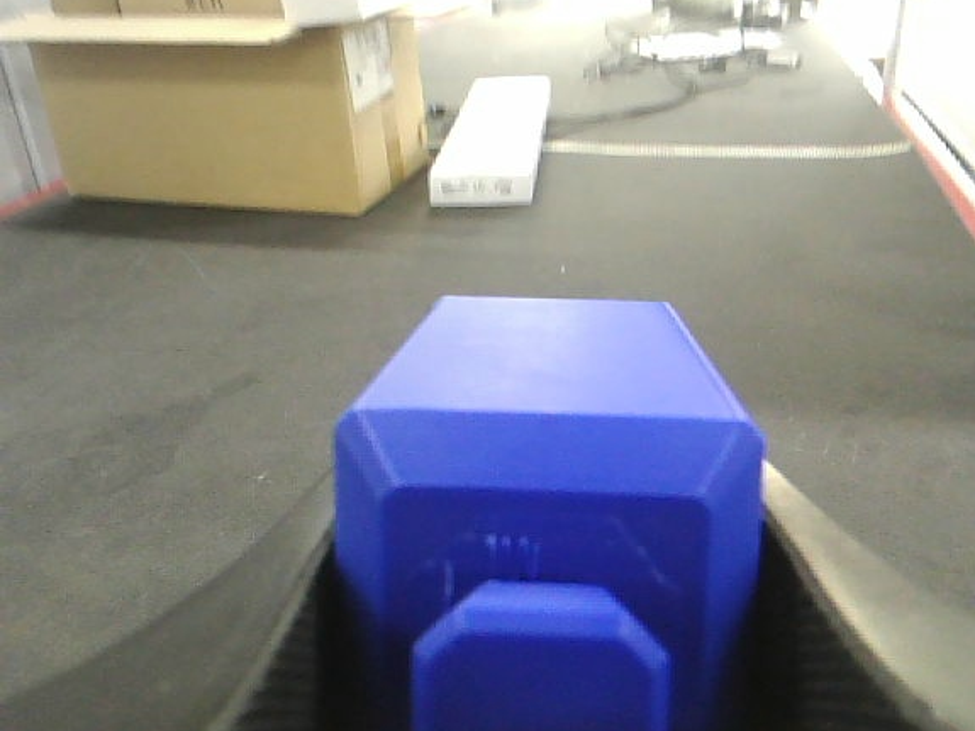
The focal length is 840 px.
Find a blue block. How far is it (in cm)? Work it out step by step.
Position in the image: (536, 440)
Edge pixels: (339, 513), (761, 518)
Apparent size = √((761 − 339)² + (518 − 513)²) = 422 px
True size ≈ 4.6 cm
Distance from the camera = focal length × true size ÷ apparent size = 840 × 4.6 ÷ 422 = 9.2 cm
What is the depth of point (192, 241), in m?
1.051
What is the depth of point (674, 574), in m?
0.085
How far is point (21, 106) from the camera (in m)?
1.268
